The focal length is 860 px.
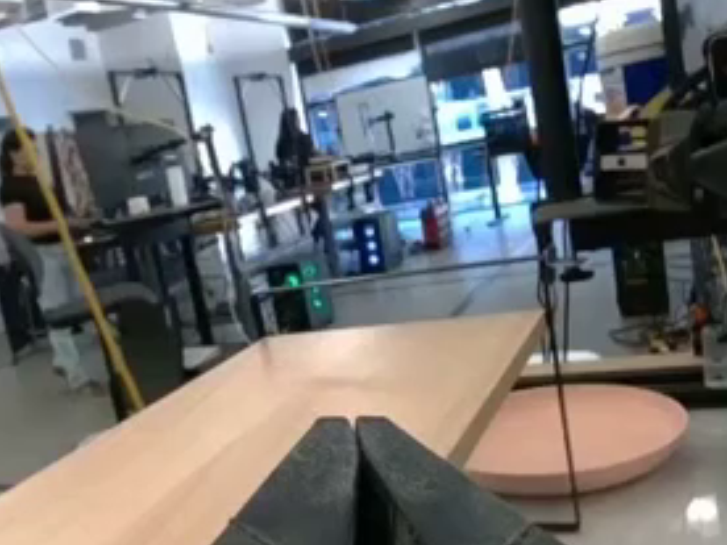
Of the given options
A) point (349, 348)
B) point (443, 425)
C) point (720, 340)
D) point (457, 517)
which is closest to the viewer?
point (457, 517)

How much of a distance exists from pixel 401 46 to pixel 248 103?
3.115 ft

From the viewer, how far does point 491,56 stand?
190.91 inches

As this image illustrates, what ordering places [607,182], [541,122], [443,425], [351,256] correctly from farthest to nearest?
1. [351,256]
2. [541,122]
3. [607,182]
4. [443,425]

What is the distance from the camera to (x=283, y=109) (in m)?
4.924

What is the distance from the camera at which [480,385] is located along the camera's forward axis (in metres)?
0.400

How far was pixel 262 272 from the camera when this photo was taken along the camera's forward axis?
462.6 cm

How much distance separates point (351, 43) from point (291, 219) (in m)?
1.111

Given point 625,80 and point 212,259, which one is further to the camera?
point 212,259

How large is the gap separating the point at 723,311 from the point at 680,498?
32.4 centimetres

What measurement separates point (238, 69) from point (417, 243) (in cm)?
155.8

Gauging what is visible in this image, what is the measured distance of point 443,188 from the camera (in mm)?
4784

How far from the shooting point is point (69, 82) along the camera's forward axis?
202.24 inches

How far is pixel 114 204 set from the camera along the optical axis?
4216 mm

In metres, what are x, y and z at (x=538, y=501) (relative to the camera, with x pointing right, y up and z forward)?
(0.121, -0.161, 0.604)

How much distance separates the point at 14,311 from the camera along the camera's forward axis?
5.513m

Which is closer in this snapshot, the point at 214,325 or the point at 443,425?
the point at 443,425

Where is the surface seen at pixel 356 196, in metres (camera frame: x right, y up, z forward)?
(-0.051, 0.423, 4.841)

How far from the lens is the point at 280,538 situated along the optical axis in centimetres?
7.1

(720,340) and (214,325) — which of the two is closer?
(720,340)

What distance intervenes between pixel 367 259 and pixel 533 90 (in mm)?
3643

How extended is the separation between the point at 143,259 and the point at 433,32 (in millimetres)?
2070

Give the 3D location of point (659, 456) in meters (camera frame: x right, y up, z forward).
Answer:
(0.205, -0.129, 0.611)
